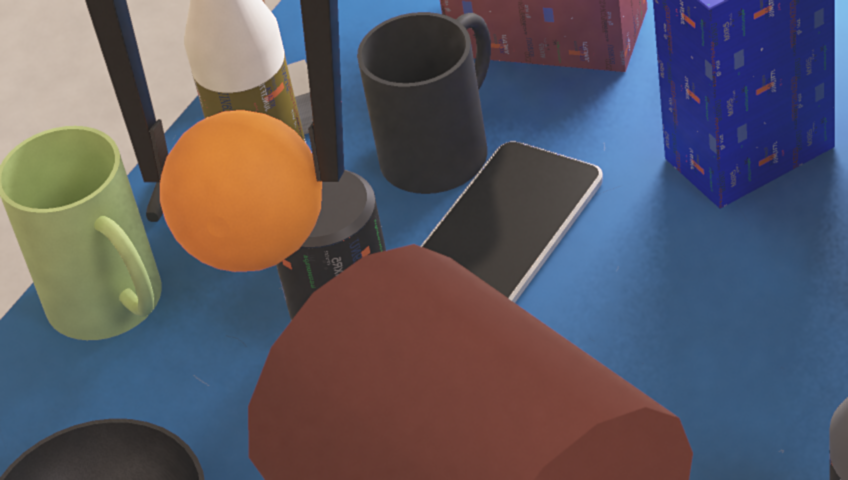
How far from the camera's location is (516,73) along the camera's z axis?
1.477 meters

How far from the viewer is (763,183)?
4.470ft

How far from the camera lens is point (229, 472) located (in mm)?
1256

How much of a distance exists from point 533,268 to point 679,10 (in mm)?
187

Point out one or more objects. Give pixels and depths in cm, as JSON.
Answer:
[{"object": "mug", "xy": [84, 238], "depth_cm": 128.8}]

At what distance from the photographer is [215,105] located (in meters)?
1.337

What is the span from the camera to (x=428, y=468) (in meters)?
0.566

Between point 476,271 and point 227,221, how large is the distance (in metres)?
0.477

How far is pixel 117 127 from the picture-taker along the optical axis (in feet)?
8.841

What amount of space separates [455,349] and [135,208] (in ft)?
2.508

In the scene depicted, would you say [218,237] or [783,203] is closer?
[218,237]

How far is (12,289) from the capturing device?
2.510 m

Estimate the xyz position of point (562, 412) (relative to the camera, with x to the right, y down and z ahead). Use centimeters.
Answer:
(3.7, 4.6, 56.3)

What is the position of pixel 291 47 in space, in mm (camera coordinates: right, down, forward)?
(-96, -140, 1532)

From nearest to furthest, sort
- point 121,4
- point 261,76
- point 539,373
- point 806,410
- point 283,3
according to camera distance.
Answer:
point 539,373
point 121,4
point 806,410
point 261,76
point 283,3

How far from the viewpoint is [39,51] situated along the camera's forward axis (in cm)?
282.8

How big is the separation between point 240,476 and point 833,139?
1.460 ft
